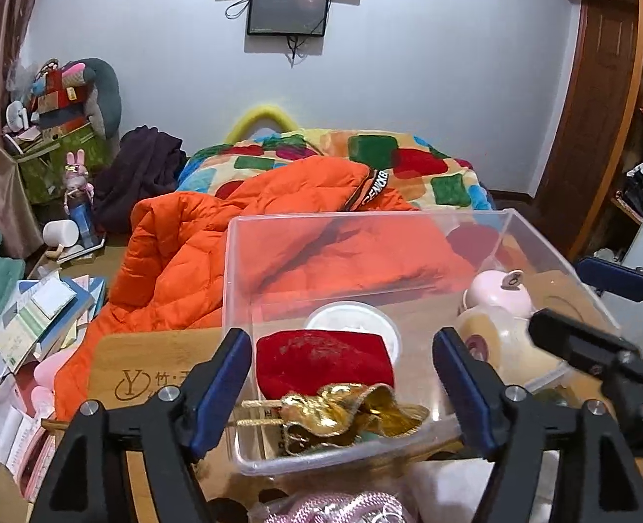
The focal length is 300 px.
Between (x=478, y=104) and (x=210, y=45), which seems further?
(x=478, y=104)

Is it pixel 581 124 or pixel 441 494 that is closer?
pixel 441 494

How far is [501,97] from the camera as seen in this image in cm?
158.8

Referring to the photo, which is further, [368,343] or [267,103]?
[267,103]

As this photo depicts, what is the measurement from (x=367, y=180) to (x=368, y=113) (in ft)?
4.793

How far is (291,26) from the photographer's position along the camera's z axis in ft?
3.862

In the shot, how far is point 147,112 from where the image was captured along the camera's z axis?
4.455 ft

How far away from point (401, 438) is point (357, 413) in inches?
0.85

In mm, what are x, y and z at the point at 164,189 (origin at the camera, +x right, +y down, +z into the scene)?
(-436, -194, 742)

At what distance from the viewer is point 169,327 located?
249 millimetres

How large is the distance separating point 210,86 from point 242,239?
1.579 metres

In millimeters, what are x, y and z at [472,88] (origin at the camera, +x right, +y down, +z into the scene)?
(959, -1122, 1544)

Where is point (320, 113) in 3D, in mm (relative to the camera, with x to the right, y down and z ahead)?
(-15, -841, 1580)

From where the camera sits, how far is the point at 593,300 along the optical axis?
0.521 ft

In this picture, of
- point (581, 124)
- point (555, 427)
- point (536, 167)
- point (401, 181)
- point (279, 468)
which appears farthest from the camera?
point (536, 167)

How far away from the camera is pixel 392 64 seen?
142.6cm

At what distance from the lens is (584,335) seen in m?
0.083

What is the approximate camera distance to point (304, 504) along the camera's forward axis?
114 millimetres

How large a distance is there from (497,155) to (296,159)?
1.803 meters

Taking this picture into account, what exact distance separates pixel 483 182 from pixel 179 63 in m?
2.235

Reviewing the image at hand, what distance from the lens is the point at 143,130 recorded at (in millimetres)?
819

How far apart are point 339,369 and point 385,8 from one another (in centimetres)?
181.2

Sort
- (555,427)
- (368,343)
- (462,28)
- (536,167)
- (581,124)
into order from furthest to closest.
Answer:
(536,167)
(581,124)
(462,28)
(368,343)
(555,427)
